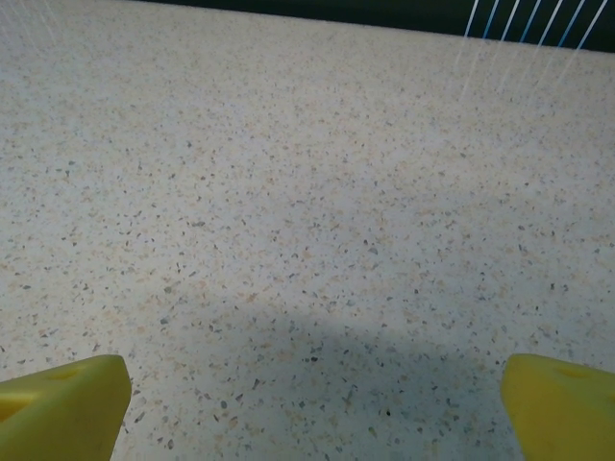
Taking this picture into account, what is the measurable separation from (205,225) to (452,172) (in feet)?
0.536

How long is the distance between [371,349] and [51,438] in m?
0.132

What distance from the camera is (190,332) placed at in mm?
179

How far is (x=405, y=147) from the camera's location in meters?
0.266

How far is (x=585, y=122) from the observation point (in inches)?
11.39

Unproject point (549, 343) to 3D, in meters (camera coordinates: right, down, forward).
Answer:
(0.115, 0.052, 0.179)

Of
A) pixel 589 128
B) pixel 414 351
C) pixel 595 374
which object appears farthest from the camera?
pixel 589 128

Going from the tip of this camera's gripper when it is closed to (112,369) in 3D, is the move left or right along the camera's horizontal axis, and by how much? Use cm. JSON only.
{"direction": "left", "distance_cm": 4.8}

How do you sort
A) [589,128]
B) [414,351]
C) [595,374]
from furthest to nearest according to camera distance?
1. [589,128]
2. [414,351]
3. [595,374]

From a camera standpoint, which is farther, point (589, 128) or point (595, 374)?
point (589, 128)

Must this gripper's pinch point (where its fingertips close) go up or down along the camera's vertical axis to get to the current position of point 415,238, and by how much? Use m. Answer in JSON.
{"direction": "up", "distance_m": 0.032}

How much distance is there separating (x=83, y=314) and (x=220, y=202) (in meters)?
0.095

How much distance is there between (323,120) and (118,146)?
148 mm

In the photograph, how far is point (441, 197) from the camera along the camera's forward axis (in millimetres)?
237

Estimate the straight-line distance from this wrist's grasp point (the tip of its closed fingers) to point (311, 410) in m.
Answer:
0.077

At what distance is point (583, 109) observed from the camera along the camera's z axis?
0.300m

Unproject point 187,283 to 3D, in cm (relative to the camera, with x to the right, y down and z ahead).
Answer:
(-6.3, 2.6, 19.5)

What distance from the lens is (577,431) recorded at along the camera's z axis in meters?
0.069

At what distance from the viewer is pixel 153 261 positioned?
0.204 m

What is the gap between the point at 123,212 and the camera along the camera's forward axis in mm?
225

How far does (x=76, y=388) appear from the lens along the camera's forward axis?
0.076 metres

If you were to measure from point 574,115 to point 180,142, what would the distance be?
30.4cm

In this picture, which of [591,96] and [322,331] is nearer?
[322,331]

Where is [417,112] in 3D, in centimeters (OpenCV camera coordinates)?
(8.5, -9.5, 29.2)

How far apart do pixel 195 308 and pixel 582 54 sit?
0.418m

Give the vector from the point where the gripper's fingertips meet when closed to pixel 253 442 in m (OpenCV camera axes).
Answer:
(-0.024, 0.049, 0.058)
